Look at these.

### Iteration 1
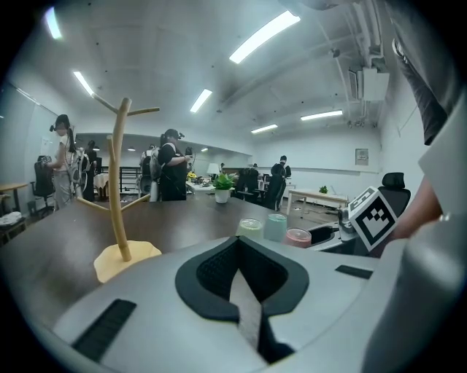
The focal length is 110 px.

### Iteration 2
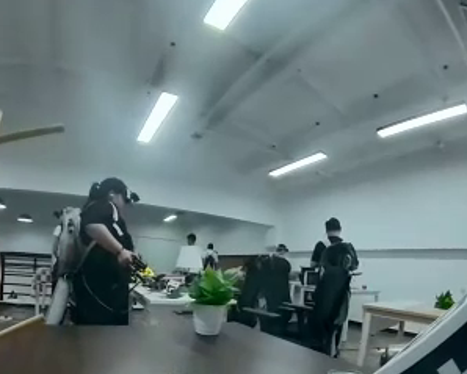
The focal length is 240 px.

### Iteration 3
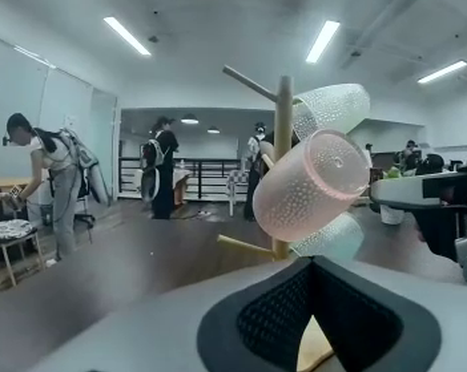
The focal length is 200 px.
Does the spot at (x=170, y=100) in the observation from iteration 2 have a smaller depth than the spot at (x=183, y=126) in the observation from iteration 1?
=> Yep.
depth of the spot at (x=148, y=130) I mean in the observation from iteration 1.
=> Approx. 304 centimeters.
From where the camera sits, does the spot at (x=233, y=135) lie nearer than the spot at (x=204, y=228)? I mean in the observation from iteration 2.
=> Yep.
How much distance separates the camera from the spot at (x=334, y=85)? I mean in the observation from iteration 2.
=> Approx. 341 centimeters.
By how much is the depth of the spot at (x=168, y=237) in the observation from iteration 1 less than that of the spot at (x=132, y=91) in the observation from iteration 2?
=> 326 centimeters.
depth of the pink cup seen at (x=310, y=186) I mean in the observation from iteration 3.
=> Approx. 12 centimeters.
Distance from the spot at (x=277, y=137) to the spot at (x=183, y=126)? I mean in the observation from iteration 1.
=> Approx. 425 centimeters.
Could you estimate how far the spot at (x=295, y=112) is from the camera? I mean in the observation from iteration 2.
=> Approx. 400 centimeters.
